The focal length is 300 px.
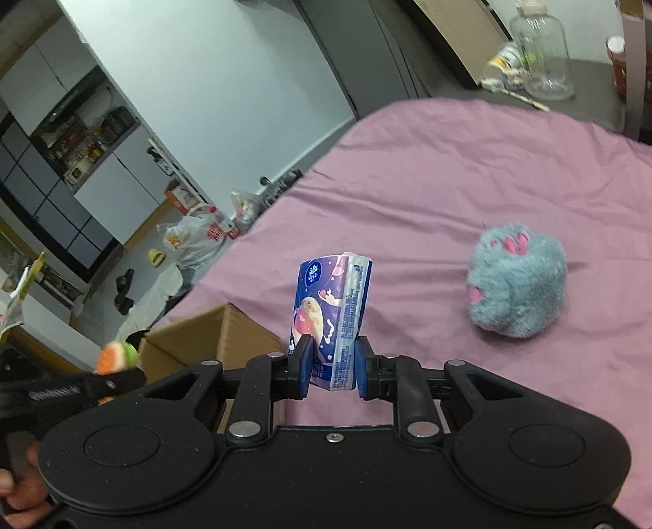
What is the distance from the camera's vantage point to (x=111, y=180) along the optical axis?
181.5cm

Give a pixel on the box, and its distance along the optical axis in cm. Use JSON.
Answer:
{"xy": [204, 342], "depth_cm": 30.1}

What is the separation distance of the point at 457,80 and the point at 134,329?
1717mm

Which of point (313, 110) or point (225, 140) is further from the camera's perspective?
point (313, 110)

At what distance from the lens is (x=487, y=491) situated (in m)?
0.04

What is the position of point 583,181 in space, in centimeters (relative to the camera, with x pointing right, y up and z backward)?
(28.7, 10.1, -25.2)

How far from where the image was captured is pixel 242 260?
1.487ft

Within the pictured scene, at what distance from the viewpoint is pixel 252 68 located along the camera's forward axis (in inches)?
44.24

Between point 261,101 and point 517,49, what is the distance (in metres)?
1.10

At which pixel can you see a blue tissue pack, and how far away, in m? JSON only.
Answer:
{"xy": [332, 309], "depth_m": 0.136}

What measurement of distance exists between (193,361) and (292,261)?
180mm

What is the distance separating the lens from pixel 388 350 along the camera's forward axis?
258 mm

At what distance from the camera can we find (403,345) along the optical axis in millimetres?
254

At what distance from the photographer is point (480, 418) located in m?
0.06

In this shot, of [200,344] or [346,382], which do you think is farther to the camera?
[200,344]

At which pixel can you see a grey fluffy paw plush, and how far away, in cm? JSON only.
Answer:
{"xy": [518, 281], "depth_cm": 17.8}

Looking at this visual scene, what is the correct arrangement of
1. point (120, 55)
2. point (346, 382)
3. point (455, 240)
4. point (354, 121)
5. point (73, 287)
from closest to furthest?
1. point (346, 382)
2. point (455, 240)
3. point (120, 55)
4. point (354, 121)
5. point (73, 287)

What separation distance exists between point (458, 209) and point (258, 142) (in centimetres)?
123.0

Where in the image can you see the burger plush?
(116,356)

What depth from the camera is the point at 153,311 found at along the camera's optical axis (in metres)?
1.35

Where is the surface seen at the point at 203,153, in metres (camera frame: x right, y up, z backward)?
(-0.576, 0.508, -1.183)
